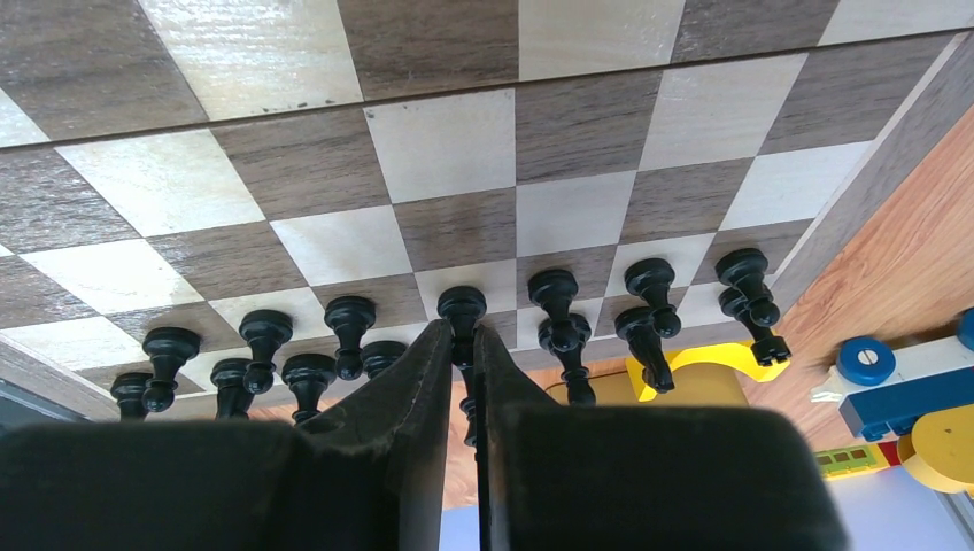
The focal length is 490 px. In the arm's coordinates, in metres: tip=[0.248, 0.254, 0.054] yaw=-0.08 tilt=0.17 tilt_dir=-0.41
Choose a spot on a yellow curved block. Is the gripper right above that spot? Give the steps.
Yellow curved block: at (935, 450)
Spot straight below the gripper: (457, 301)
Error right in the image ≈ 0.249 m
Error up in the image ≈ -0.146 m
Image right, in the arm's axes = (cos(yaw), sin(yaw)) = (cos(-0.08), sin(-0.08)) = (0.997, -0.080)
Image up, in the arm's axes = (-sin(yaw), cos(yaw)) = (0.080, 0.997)
Move = error right * image right + error up * image up = 0.249 * (0.997, -0.080) + (-0.146) * (0.080, 0.997) = (0.237, -0.165) m
Goal = tip + move = (0.248, 0.254) + (0.237, -0.165) = (0.485, 0.089) m
Distance to move = sqrt(0.237^2 + (-0.165)^2) = 0.289 m
Lined up (within 0.02 m)? 0.289 >= 0.02, so no
